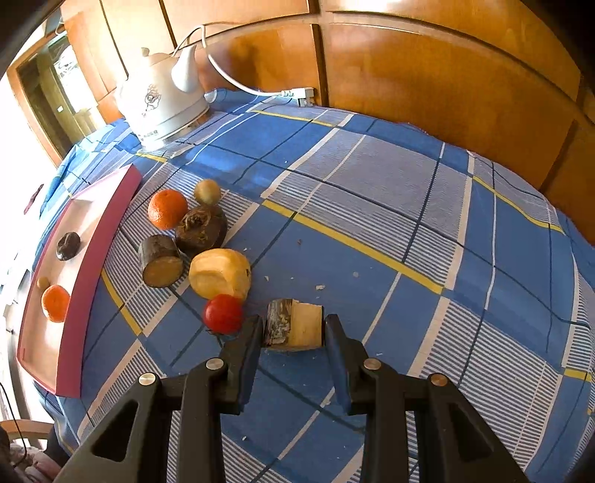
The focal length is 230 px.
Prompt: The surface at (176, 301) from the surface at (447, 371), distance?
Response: 20.0 cm

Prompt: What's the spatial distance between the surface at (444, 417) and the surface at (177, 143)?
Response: 41.7 cm

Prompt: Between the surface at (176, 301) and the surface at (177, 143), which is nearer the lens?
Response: the surface at (176, 301)

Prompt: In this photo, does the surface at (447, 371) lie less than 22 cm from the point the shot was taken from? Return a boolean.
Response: true

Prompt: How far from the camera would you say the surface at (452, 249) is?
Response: 15.0 cm

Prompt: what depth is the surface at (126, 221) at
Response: 21.1 cm

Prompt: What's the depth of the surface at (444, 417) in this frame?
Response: 4.7 cm

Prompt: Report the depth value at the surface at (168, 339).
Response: 14.3 cm

